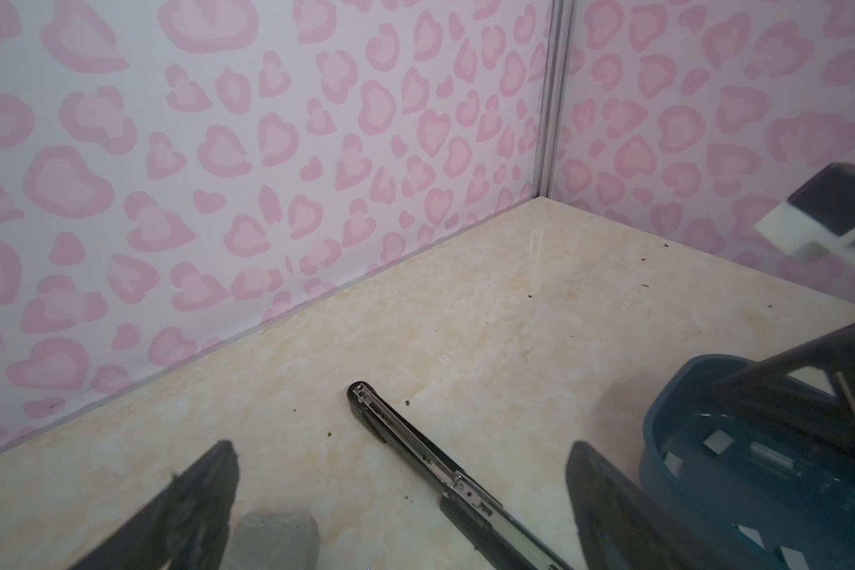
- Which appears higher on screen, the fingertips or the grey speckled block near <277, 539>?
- The fingertips.
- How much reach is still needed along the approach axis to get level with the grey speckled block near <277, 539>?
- 0.087 meters.
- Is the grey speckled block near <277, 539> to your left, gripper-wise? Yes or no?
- Yes.
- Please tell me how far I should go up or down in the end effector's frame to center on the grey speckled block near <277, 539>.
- Down by 0.209 meters.
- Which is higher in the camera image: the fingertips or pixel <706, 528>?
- The fingertips.
